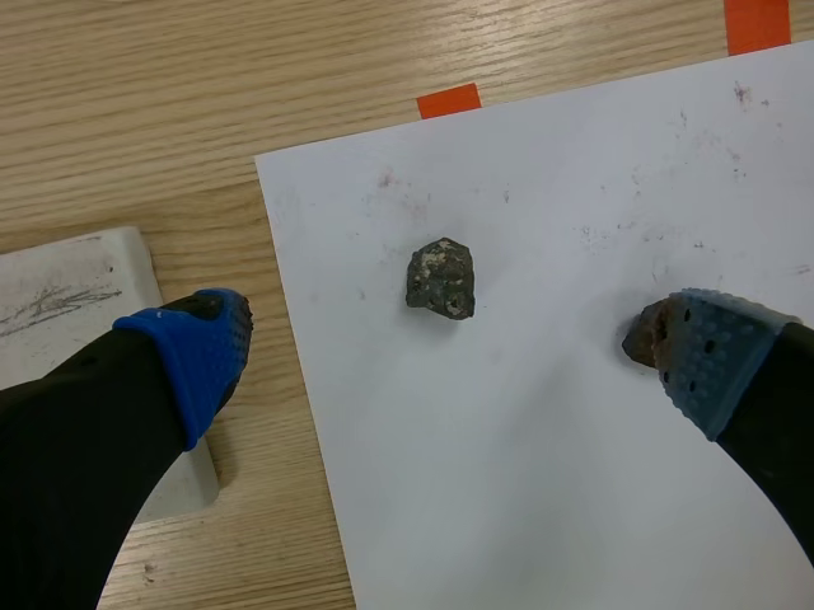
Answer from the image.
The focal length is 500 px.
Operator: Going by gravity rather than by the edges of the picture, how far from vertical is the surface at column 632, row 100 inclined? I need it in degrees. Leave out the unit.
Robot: 90
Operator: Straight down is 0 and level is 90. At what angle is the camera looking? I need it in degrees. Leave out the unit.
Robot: 7
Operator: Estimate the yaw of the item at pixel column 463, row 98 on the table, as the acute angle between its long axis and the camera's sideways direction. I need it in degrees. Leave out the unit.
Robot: 14
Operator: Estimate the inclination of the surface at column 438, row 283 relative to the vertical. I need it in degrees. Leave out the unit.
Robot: 76
